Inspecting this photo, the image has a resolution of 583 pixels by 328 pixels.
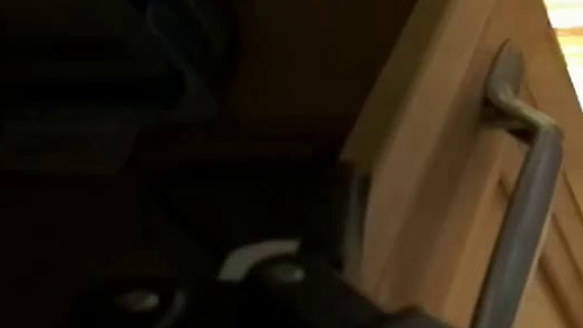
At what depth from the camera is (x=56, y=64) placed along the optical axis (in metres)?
0.328

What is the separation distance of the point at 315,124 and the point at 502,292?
16.8cm

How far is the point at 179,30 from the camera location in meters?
0.259

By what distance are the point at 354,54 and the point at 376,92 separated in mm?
99

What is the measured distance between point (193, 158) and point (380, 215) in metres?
0.227

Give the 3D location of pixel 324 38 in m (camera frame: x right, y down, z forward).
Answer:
(0.012, -0.044, 0.290)

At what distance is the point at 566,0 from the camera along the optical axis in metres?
0.669

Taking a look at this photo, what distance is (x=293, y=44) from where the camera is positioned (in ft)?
0.982

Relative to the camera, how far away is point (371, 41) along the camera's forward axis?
0.925 ft

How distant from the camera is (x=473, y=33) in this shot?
0.208m

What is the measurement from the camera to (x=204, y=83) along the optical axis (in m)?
0.268

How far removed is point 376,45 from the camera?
283 millimetres

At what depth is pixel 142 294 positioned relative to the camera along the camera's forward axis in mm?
112

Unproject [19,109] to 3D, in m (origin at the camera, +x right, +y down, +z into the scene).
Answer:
(-0.105, -0.022, 0.349)

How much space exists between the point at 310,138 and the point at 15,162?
0.114 meters

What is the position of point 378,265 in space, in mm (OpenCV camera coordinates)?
(18, 21, 173)

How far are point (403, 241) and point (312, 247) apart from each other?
5.7 centimetres
